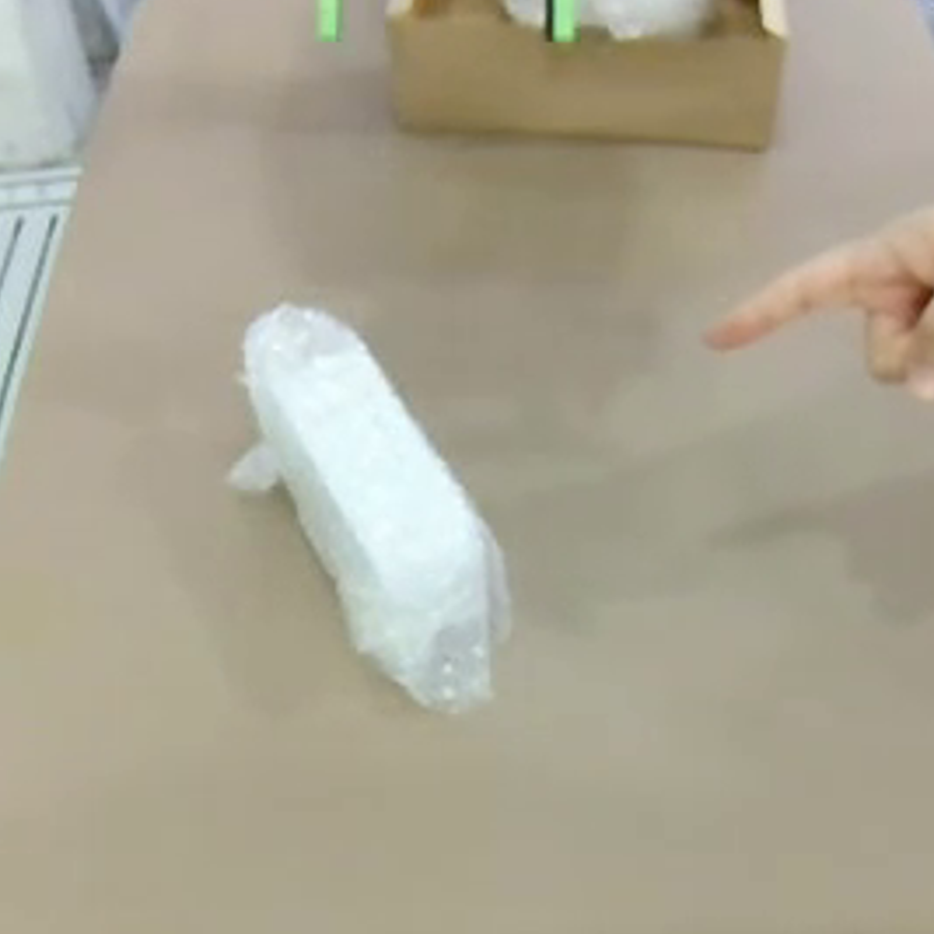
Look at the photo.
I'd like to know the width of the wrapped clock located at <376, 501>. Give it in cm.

7.1 centimetres

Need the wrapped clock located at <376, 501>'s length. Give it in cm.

20.1 centimetres

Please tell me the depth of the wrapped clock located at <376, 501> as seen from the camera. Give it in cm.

53.7 centimetres

